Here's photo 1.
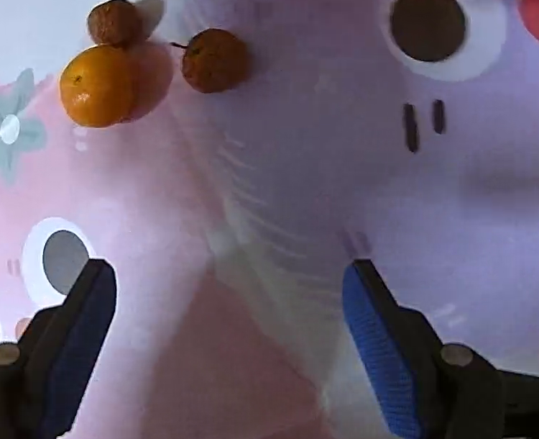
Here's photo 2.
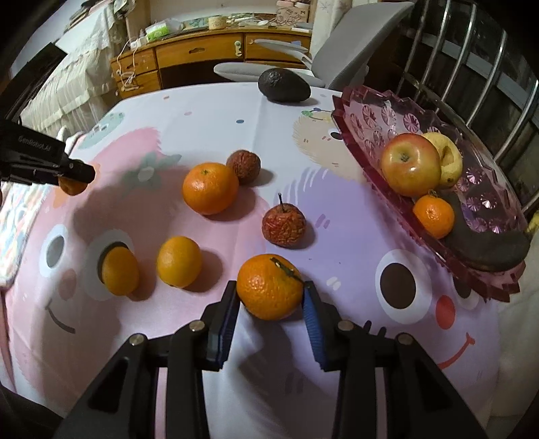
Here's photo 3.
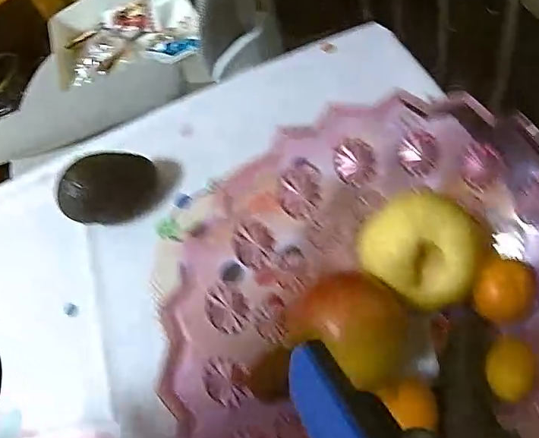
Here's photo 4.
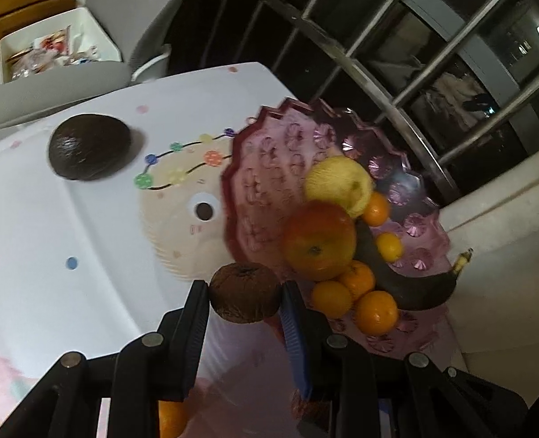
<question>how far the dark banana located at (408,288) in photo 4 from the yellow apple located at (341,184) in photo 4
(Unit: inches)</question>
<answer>4.9</answer>
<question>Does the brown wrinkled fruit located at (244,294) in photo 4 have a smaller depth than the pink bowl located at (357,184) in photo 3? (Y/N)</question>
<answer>Y</answer>
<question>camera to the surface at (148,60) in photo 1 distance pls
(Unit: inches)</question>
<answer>9.1</answer>
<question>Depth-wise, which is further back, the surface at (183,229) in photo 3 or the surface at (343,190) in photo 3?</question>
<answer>surface at (183,229) in photo 3</answer>
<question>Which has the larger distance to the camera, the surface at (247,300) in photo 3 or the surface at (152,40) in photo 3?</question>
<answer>surface at (152,40) in photo 3</answer>
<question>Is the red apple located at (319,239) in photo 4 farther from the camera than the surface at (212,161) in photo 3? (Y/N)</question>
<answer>N</answer>
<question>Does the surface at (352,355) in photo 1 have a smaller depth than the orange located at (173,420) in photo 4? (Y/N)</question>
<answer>N</answer>
